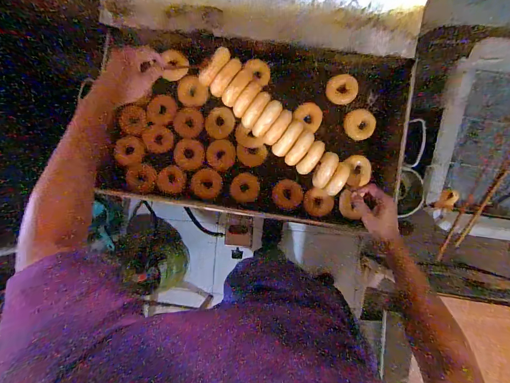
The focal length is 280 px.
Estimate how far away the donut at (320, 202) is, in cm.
83.8
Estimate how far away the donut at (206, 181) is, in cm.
86.0
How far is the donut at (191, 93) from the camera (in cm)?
86.7
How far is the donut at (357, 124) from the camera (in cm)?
82.8
